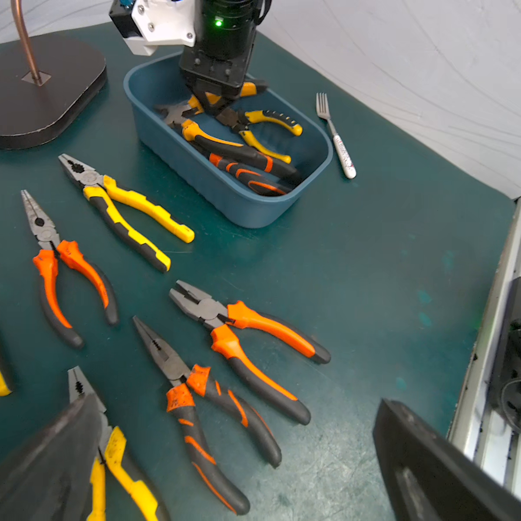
1. Is my end effector aligned on the blue storage box at x=214, y=189 inside 5cm?
Options: Yes | No
Yes
2. From the fingertips, how far forward (along the gripper axis) is the blue storage box at x=214, y=189?
Options: 42cm | 15cm | 25cm | 9cm
25cm
